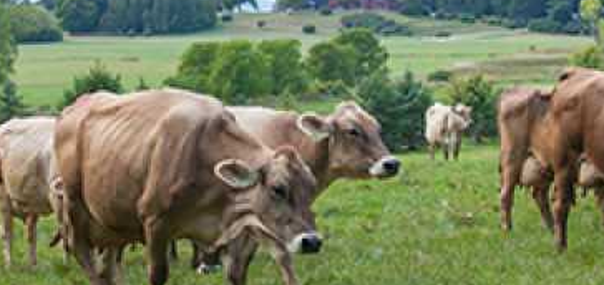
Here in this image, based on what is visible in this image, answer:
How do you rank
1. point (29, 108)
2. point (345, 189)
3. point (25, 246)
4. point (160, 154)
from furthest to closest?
point (29, 108) → point (345, 189) → point (25, 246) → point (160, 154)

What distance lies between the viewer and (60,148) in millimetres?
12171

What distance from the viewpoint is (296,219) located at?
10570 millimetres

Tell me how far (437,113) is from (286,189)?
107ft

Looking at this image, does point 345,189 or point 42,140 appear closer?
point 42,140

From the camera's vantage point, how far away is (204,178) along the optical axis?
10724mm

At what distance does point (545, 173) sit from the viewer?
53.0ft

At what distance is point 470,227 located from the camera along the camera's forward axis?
710 inches

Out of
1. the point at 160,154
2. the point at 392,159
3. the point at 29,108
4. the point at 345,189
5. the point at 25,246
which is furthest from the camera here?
the point at 29,108

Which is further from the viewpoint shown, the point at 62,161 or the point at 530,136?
the point at 530,136

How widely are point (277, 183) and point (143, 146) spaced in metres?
1.38

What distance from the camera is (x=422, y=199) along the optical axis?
889 inches

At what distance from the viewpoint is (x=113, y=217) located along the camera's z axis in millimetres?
11295

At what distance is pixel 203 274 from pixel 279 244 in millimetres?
3888

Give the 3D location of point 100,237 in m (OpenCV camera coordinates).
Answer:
(-2.09, 0.99, 11.90)

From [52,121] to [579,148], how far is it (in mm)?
7498

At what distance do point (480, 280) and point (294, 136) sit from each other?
14.3ft

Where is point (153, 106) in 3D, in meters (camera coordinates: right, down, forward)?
(-1.46, -0.35, 11.29)

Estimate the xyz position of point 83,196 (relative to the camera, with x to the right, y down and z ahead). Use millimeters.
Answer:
(-2229, 551, 11740)

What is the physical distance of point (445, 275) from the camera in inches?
510

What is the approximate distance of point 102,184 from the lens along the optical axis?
11.3 m

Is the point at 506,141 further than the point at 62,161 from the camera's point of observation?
Yes

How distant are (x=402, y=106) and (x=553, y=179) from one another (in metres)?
49.4
